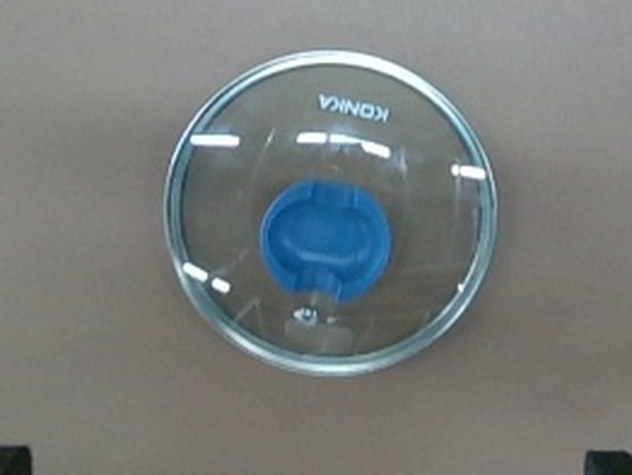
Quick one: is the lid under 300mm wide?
Yes.
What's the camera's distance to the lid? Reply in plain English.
The camera depth at the lid is 438mm.
